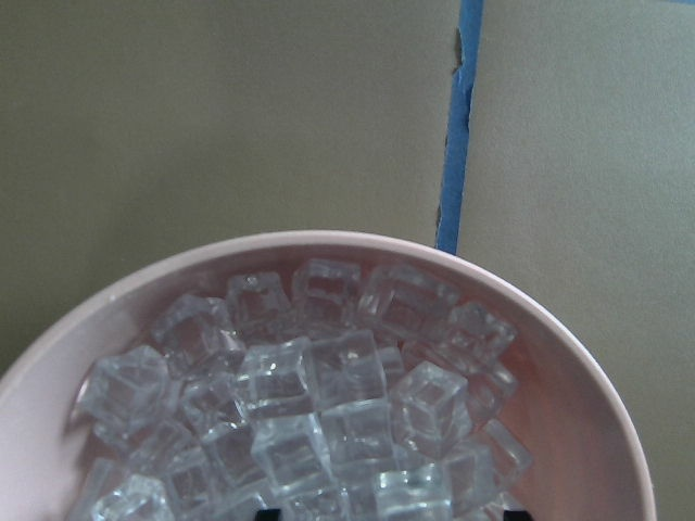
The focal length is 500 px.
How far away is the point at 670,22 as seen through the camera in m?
0.230

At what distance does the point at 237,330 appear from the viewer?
0.592 ft

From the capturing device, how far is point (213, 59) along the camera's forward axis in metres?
0.215

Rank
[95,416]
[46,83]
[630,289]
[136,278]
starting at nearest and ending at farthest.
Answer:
[136,278] < [95,416] < [46,83] < [630,289]

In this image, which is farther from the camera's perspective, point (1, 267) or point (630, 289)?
point (630, 289)

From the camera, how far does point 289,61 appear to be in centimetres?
21.7

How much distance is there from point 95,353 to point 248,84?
12.6 cm

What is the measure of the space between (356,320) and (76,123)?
0.148m

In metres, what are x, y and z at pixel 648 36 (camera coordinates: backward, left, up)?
(-0.230, -0.138, 0.102)

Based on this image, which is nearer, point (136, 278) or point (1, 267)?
point (136, 278)

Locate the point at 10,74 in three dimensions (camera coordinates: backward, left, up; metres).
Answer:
(-0.209, 0.141, 0.077)

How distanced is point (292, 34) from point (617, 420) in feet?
0.621

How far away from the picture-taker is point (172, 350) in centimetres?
17.6

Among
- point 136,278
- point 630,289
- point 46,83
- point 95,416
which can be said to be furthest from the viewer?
point 630,289

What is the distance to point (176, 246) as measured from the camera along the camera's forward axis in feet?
0.731

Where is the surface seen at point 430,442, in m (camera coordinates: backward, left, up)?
(-0.179, -0.029, -0.065)

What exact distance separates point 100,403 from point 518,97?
210 mm

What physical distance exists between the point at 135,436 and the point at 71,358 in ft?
0.149

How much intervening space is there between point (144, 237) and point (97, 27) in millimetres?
89

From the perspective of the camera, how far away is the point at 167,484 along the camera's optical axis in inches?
6.92

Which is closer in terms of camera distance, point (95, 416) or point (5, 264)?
point (95, 416)

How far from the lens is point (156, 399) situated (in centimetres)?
17.4

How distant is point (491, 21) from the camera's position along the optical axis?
223mm
